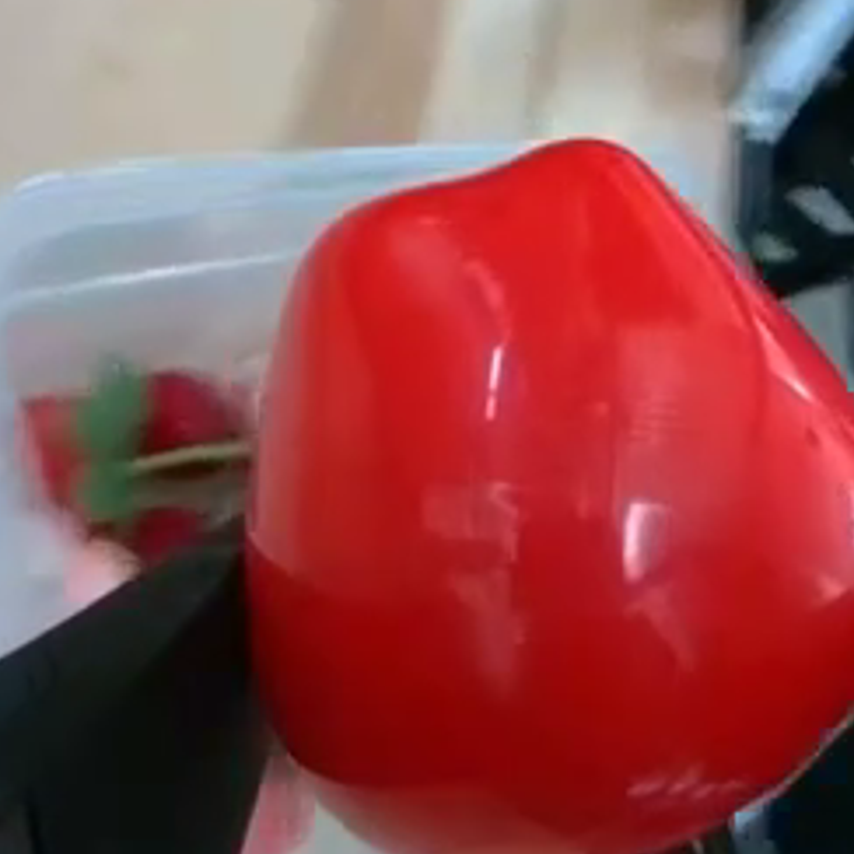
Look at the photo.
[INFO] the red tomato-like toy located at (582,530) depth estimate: 3 inches
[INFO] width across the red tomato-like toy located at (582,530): 2 inches
